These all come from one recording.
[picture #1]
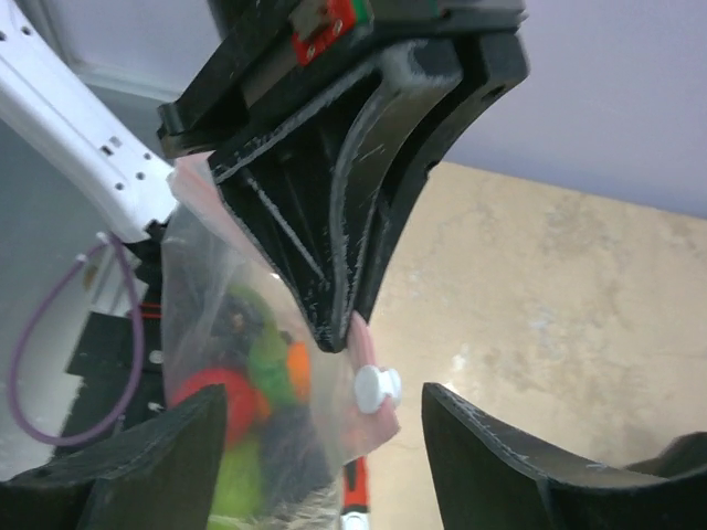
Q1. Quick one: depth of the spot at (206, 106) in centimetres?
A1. Roughly 14.1cm.

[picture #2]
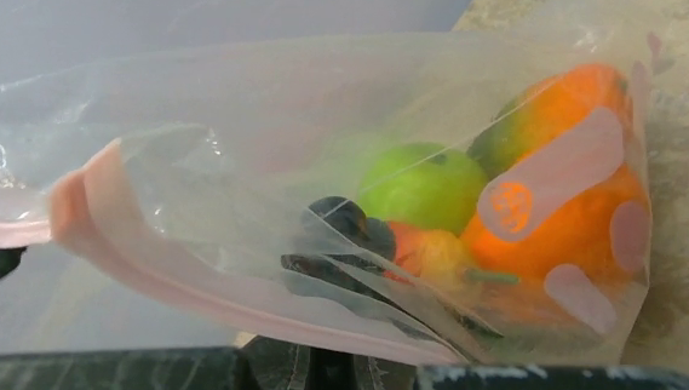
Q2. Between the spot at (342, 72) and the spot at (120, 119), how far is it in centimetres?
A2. Roughly 19.4cm.

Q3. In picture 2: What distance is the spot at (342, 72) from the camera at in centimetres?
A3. Roughly 47.7cm.

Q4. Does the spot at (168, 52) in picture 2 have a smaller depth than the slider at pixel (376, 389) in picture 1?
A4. No.

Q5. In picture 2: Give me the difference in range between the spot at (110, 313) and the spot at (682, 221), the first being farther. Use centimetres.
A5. Roughly 24.8cm.

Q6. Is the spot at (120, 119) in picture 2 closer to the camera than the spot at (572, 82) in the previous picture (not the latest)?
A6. Yes.

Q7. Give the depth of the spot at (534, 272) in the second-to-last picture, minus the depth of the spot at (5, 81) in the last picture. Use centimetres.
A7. 23.1cm.

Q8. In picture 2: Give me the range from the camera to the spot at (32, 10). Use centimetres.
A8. Roughly 37.2cm.

